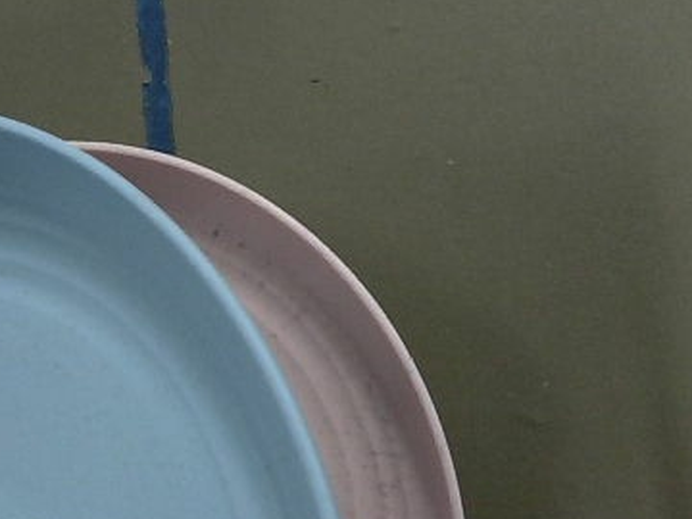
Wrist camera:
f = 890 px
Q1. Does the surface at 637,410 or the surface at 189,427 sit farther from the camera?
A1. the surface at 637,410

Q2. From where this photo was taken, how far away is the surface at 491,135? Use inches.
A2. 10.9 inches

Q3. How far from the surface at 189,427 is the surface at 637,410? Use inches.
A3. 5.5 inches

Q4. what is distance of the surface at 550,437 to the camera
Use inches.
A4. 10.7 inches

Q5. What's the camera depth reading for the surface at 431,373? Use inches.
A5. 10.9 inches

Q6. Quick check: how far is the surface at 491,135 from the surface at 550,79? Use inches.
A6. 1.0 inches

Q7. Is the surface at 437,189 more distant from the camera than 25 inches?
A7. no

